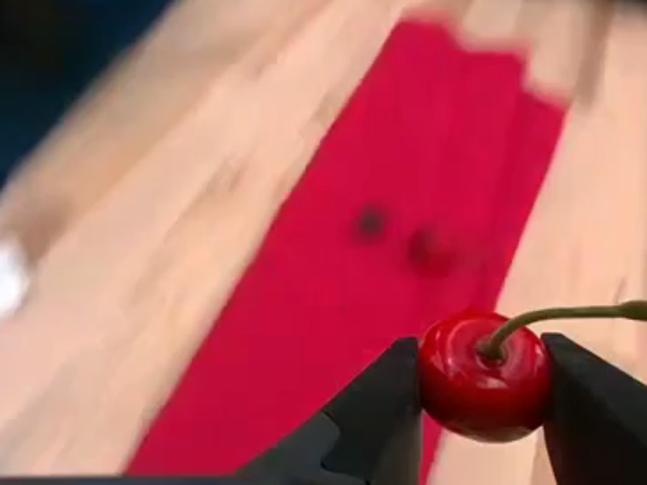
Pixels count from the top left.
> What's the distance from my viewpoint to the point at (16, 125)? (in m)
0.369 m
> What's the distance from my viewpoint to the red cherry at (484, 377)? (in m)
0.089 m
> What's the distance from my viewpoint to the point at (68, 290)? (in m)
0.303 m
